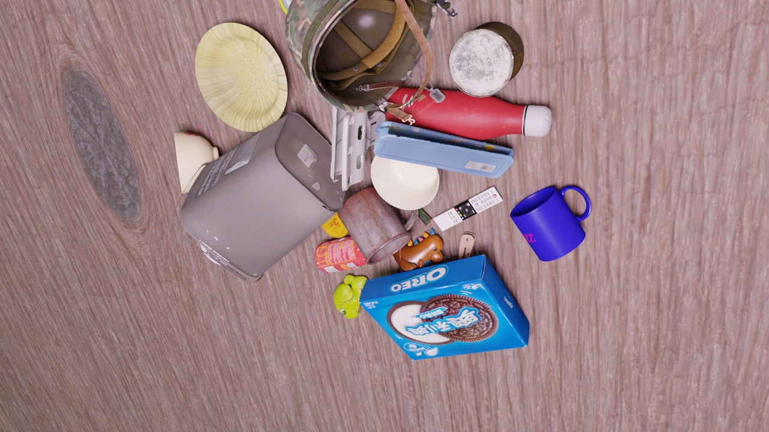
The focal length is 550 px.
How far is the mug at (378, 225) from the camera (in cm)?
93.5
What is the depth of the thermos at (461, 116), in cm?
81.2
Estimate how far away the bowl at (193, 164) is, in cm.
105.2
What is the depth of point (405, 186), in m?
0.863
